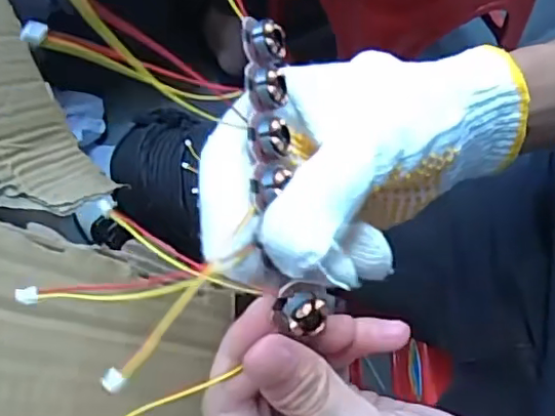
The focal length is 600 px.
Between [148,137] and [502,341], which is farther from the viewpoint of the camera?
[148,137]

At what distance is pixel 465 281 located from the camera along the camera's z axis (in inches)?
17.51

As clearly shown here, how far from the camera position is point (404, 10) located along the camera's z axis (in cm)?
69.5

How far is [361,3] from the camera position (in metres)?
0.705

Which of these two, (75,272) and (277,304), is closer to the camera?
(277,304)

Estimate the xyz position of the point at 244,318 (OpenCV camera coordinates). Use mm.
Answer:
(-11, 37, 207)

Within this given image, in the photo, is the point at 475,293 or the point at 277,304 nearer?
the point at 277,304

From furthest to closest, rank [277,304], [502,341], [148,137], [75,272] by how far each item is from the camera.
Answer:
[148,137] → [502,341] → [75,272] → [277,304]

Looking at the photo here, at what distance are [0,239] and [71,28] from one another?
104.9cm

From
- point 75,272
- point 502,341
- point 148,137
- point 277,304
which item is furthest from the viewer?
point 148,137

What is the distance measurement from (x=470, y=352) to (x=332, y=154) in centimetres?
27.2

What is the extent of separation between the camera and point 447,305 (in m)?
0.465

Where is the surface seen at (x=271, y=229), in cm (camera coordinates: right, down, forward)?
(-0.2, 0.6, 19.8)

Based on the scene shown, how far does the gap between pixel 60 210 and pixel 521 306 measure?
13.18 inches

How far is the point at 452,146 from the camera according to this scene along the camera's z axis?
237mm

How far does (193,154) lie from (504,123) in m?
0.325

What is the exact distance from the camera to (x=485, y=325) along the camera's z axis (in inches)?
16.71

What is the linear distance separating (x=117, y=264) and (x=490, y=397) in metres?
0.282

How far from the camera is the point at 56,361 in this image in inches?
8.49

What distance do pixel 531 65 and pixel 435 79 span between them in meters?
0.064

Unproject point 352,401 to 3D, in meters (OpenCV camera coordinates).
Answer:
(0.025, 0.062, 0.198)

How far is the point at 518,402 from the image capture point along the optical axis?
0.388m

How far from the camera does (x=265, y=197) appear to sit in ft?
0.701
